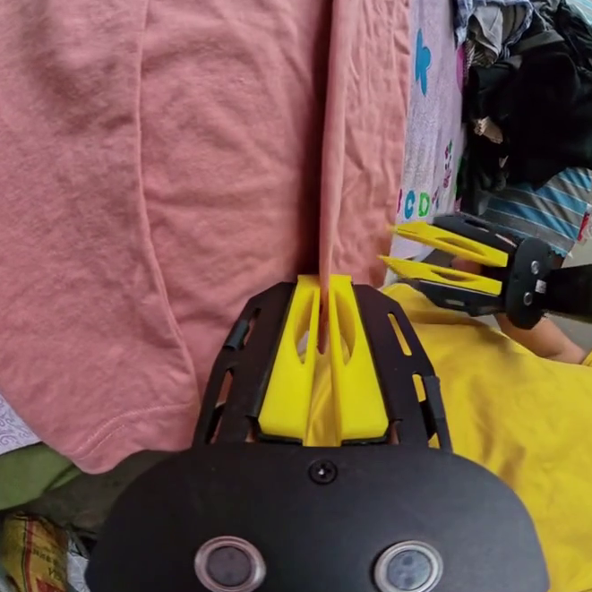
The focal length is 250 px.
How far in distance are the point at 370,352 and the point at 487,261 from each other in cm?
17.1

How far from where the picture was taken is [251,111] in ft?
0.289

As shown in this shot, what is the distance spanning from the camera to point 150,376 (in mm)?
112

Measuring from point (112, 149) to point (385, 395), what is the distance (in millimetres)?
118

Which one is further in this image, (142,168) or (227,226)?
(227,226)

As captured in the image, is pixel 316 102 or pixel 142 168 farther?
pixel 316 102

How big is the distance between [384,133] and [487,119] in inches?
24.89

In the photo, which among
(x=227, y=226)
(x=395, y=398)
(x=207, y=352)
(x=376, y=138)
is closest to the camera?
(x=395, y=398)

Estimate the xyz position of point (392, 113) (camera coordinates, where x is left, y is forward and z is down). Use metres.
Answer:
(-0.083, 0.176, -0.162)

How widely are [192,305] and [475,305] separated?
0.718 ft

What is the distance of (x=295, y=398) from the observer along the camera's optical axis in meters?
0.071

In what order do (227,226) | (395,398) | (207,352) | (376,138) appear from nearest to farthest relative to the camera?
(395,398) < (227,226) < (207,352) < (376,138)

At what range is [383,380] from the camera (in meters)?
0.073

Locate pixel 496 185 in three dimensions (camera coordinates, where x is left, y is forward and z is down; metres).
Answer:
(-0.800, 0.742, -0.437)

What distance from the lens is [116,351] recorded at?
0.098 metres

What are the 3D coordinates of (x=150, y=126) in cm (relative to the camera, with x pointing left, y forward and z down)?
(5.2, 6.7, -5.8)

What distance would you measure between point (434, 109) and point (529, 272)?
0.969 feet

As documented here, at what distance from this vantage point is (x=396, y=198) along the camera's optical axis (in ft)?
0.771

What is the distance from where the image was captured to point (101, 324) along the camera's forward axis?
0.292 ft

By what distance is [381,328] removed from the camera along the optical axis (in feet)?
0.298

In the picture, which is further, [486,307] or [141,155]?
[486,307]

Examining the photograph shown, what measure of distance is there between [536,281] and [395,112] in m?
0.204

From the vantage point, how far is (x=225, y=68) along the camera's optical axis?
7.1cm
